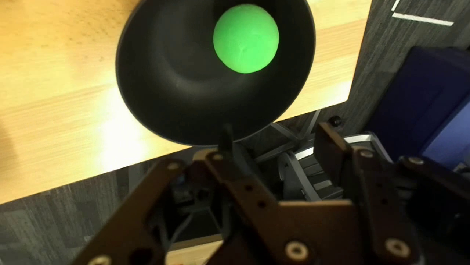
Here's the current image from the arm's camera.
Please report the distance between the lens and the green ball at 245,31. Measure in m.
0.221 m
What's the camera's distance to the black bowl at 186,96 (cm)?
29.7 cm
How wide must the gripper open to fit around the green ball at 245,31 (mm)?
57 mm
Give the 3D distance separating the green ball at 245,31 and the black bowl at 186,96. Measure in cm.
10.7 cm
